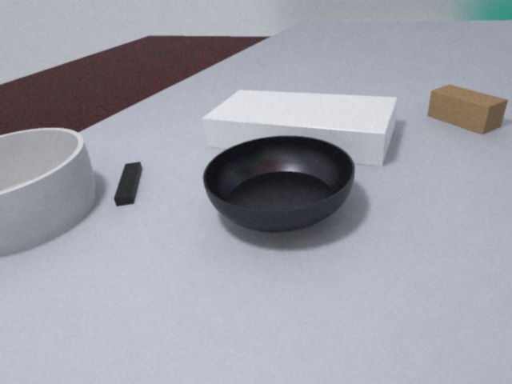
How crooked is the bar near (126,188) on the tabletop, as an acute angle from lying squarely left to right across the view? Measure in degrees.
about 82 deg

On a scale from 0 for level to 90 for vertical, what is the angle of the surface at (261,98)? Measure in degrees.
about 0 deg

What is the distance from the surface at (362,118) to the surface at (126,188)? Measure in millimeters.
about 241 millimetres

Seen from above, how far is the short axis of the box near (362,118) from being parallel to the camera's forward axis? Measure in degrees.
about 24 deg

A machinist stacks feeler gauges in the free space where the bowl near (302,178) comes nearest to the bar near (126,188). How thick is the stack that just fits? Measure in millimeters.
about 80 millimetres

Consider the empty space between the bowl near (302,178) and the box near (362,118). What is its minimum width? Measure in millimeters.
about 28 millimetres

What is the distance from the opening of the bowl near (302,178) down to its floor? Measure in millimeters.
about 30 millimetres

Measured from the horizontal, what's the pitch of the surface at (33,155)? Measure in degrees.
about 84 deg

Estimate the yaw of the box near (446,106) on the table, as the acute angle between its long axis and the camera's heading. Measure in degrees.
about 25 deg

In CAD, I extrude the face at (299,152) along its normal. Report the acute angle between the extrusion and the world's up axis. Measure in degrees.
about 68 deg

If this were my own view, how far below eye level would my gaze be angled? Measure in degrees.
about 33 deg

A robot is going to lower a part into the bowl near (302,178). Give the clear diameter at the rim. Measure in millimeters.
about 119 millimetres

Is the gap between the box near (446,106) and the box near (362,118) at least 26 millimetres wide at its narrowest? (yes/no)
yes

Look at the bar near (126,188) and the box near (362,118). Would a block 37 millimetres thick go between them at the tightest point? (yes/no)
yes

